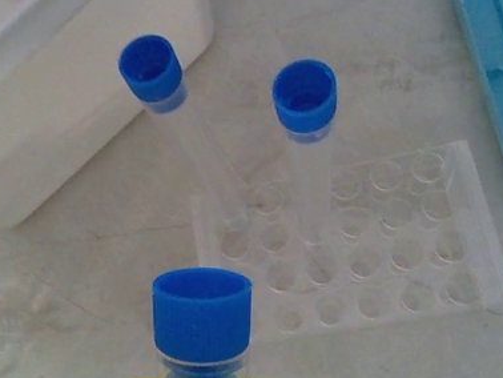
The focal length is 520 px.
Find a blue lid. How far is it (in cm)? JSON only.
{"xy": [202, 304], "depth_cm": 7.6}
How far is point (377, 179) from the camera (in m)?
0.245
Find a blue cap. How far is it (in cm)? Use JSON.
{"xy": [305, 84], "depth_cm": 12.4}
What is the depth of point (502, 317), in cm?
24.5
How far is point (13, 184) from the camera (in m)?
0.279
